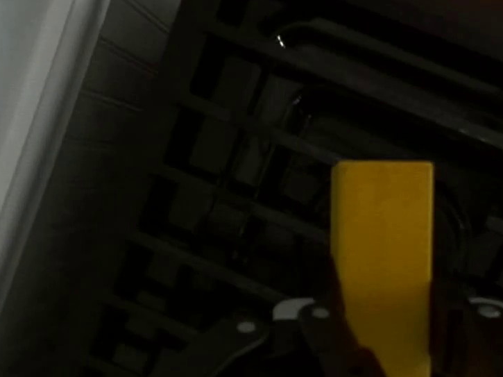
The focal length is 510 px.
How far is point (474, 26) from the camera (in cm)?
31.9
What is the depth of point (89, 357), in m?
0.376
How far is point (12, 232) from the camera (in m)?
0.410
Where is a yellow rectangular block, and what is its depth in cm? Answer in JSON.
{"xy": [383, 190], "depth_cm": 14.8}
